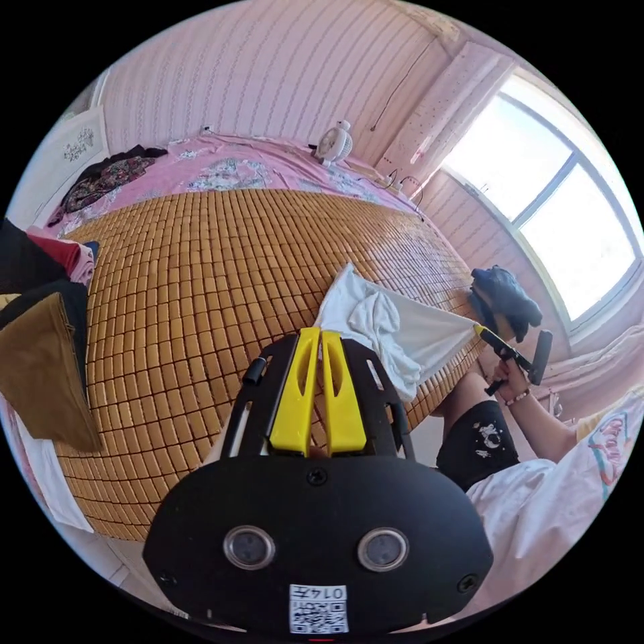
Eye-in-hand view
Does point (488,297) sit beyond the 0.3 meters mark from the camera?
yes
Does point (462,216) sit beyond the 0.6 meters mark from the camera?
yes
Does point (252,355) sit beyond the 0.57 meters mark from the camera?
no
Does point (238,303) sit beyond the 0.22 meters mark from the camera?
yes
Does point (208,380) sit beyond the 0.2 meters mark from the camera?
yes
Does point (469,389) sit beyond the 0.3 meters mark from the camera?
yes
